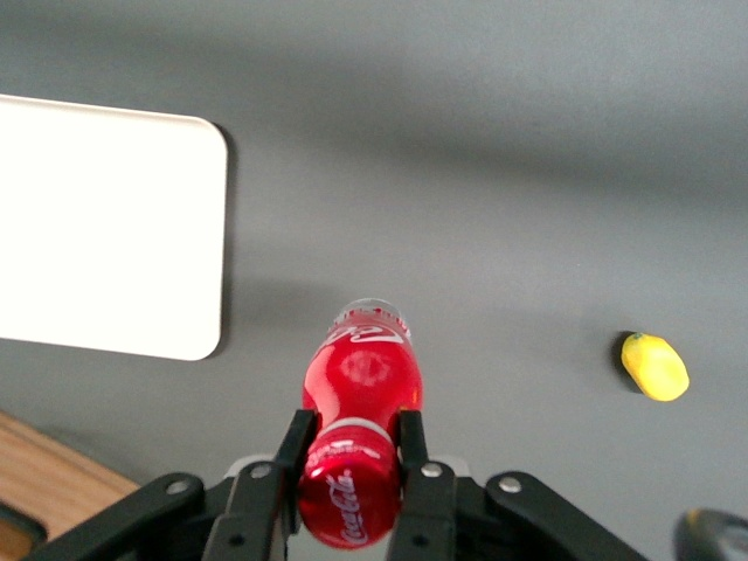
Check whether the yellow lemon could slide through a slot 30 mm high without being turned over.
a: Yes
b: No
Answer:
b
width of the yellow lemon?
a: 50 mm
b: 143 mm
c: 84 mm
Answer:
a
